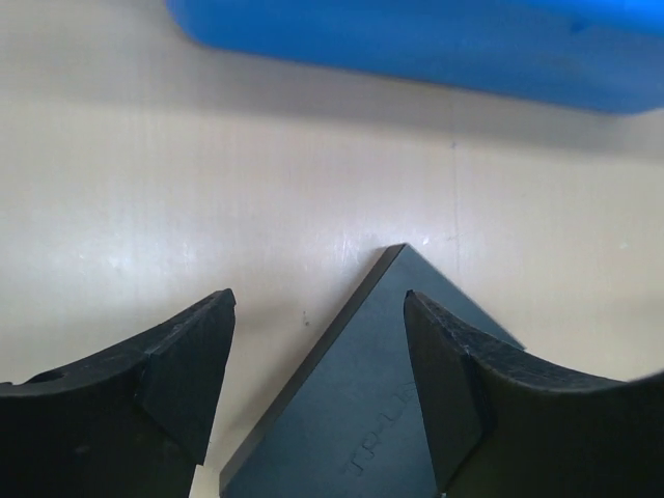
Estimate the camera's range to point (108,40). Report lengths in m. about 0.211 m
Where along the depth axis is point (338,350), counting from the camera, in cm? about 20.7 cm
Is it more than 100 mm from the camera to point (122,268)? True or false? true
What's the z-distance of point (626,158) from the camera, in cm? about 30.0 cm
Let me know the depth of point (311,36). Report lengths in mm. about 190 mm
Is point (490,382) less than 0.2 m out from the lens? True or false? true
